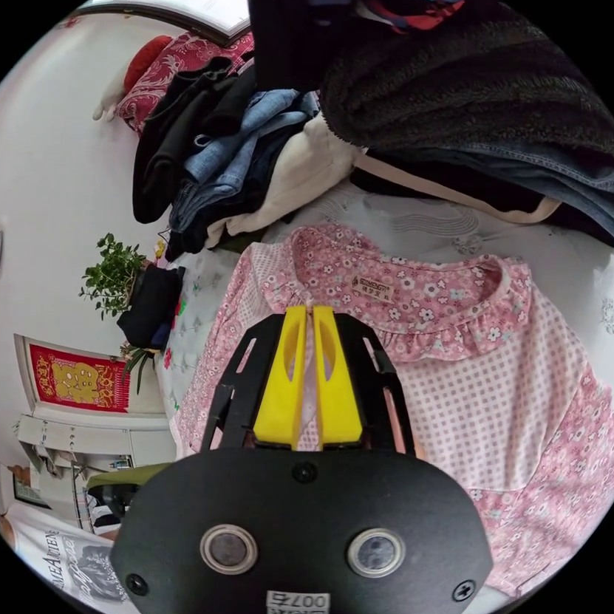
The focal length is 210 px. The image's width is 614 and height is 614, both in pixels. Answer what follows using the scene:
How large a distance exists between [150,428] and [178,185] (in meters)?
2.259

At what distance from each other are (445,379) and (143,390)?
224.6 cm

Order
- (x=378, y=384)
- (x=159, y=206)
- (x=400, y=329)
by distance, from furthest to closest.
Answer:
(x=159, y=206) → (x=400, y=329) → (x=378, y=384)

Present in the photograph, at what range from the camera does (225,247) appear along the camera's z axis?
1.604 feet

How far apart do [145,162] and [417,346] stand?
1.520 ft

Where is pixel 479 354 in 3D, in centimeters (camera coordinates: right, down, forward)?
(15.0, 4.0, 14.4)

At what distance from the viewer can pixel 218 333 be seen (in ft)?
1.201

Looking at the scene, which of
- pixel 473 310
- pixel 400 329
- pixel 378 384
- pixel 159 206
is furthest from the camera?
pixel 159 206

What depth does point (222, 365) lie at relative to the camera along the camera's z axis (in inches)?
13.64

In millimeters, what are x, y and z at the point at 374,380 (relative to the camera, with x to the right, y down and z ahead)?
(26, 28, 74)

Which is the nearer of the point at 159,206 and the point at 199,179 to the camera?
the point at 199,179

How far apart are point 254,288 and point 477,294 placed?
0.290m

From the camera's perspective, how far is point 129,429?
1.308 m

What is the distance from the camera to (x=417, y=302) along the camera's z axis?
0.602ft

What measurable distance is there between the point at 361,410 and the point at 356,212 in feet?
0.892

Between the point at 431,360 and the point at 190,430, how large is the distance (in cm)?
50.9

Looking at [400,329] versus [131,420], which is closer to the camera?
[400,329]

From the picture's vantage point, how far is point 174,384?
0.537 meters

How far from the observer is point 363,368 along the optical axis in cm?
8.0

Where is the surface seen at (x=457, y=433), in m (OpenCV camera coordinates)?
(0.132, 0.107, 0.134)

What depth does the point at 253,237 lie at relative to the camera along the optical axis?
41.1 cm

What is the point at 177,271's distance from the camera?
669 mm

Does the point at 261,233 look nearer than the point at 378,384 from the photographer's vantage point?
No
